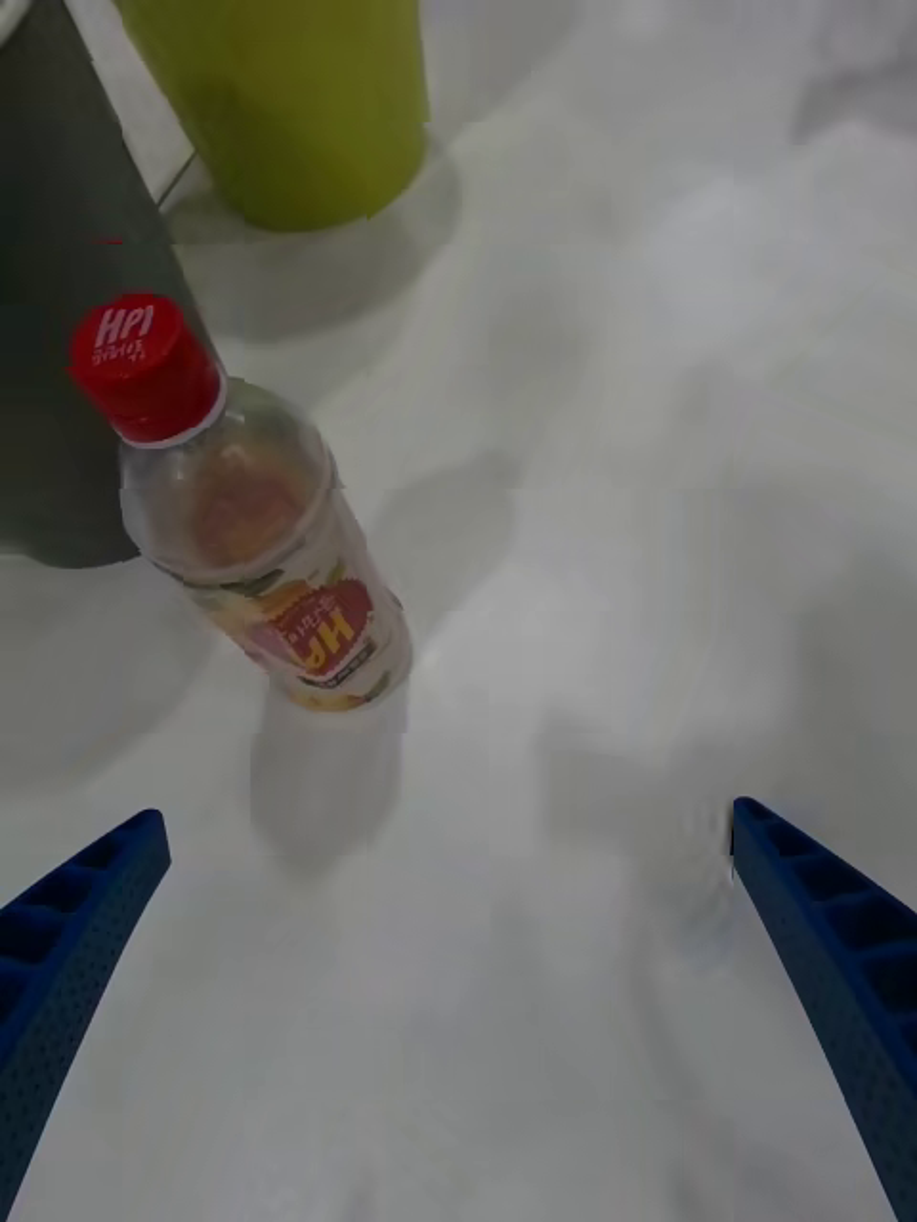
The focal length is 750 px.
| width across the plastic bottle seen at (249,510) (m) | 0.062 |
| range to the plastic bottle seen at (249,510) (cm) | 21.8 |
